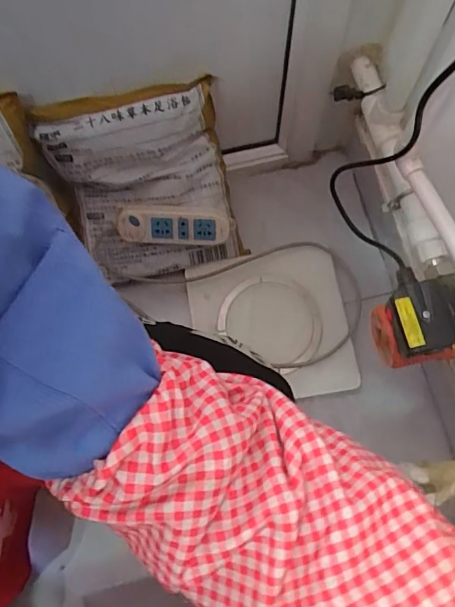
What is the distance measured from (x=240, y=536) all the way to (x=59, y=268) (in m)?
0.161

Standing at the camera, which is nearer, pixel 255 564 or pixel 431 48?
pixel 255 564

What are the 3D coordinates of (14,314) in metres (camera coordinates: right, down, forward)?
(-0.086, 0.004, 0.193)

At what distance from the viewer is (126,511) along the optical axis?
229 millimetres

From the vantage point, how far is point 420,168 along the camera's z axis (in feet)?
1.769

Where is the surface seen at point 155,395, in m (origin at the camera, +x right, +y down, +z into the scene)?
(-0.035, 0.044, 0.231)

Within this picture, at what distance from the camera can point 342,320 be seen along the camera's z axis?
826 millimetres

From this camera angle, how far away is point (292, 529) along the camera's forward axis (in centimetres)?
24.7

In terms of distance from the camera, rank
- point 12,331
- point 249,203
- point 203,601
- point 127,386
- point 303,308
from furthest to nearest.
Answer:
point 249,203
point 303,308
point 203,601
point 127,386
point 12,331

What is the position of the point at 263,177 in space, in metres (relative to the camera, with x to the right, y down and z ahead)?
(0.067, -0.236, 0.899)

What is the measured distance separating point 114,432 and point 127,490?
0.027 m

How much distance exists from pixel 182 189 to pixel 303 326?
1.000 feet

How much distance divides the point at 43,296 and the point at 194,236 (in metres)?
0.593

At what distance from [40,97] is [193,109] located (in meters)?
0.218

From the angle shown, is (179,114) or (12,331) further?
(179,114)

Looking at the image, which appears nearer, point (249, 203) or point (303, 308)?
point (303, 308)

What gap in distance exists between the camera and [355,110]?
82.7cm

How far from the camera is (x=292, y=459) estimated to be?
10.39 inches

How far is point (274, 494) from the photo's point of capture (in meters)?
0.251

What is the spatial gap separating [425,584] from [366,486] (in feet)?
0.168

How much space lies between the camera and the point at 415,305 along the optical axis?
543 mm

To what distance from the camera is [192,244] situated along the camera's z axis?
0.796 m

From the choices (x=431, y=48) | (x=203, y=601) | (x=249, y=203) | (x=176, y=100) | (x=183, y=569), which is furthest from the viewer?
(x=249, y=203)
